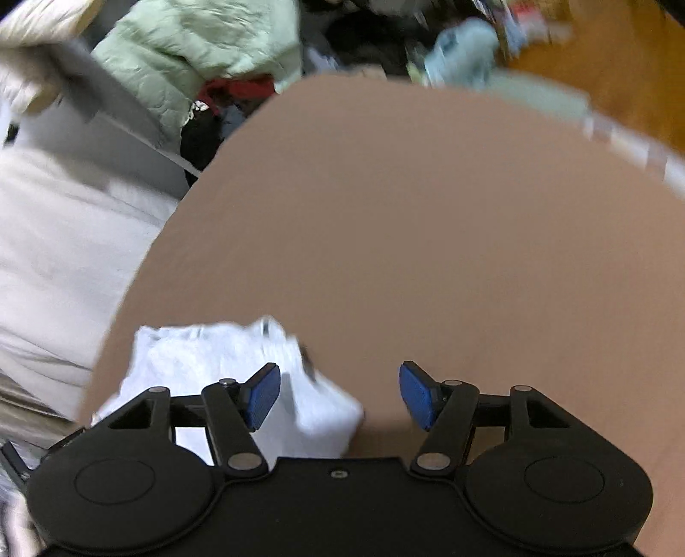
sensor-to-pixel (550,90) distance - 74.9 centimetres.
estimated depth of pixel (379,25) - 81.0 centimetres.
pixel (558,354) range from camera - 13.8 centimetres.
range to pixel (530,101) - 76.5 centimetres.
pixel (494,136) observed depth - 21.0 centimetres.
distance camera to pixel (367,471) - 5.7 centimetres.
